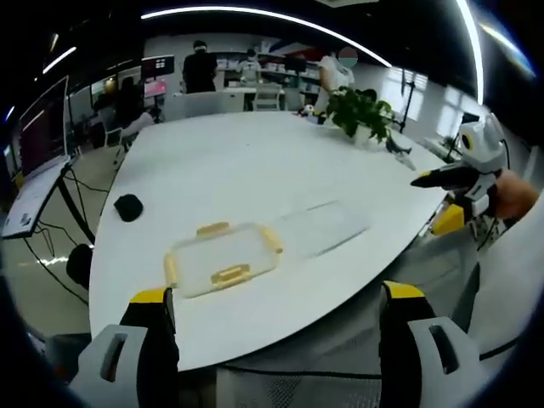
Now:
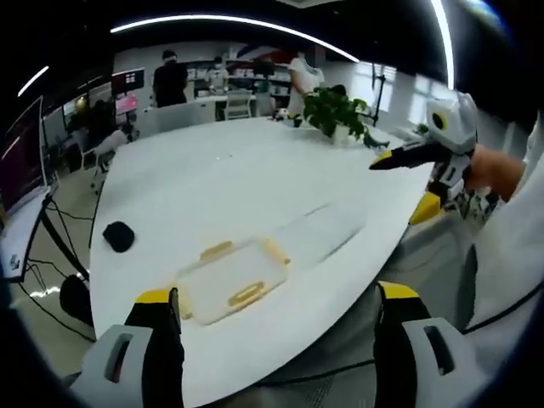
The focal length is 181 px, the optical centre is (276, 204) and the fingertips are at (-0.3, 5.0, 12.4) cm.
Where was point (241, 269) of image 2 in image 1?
[233, 250]
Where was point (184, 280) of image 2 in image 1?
[178, 253]
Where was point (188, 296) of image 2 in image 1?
[177, 268]
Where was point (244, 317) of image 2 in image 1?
[227, 296]
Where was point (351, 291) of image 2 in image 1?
[342, 291]
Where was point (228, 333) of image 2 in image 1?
[206, 309]
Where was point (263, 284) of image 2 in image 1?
[249, 267]
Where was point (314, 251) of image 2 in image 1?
[311, 244]
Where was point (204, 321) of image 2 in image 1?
[187, 294]
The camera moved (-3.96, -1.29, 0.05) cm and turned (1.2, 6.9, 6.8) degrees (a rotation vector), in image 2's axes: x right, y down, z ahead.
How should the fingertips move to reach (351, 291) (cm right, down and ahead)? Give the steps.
In image 1: (342, 291)
Lens distortion: too large to triangulate
Depth ≈ 26.7 cm
Right of the camera ≈ 13.0 cm
Down from the camera ≈ 15.1 cm
From the fingertips = (right, down, depth) - fingertips = (13.0, 15.1, 26.7) - (-0.3, 5.0, 12.4) = (13.3, 10.1, 14.3) cm
Is that point where the fingertips would close? no
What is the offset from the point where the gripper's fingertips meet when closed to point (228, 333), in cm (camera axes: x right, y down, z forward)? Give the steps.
In image 1: (206, 309)
Lens distortion: noticeable, but triangulation still works here
Corrected for the turn = (206, 309) rotated by (-1.2, -6.9, -6.8) degrees = (193, 329)
Parallax in x = 193 - 228 = -35 px
Pixels from centre = 193 - 276 = -83 px
Depth = (focal length × move right - pixels from centre × move ahead) / parallax = (181 × (-3.96) - (-83) × 0.05) / (-35) = (-716.76 - (-4.15)) / (-35) = -712.61 / (-35) = 20.4 cm
Right of the camera ≈ -6.9 cm
Down from the camera ≈ 18.5 cm
From the fingertips = (right, down, depth) - fingertips = (-6.9, 18.5, 20.4) - (-0.3, 5.0, 12.4) = (-6.6, 13.5, 8.0) cm
Is that point where the fingertips would close? no
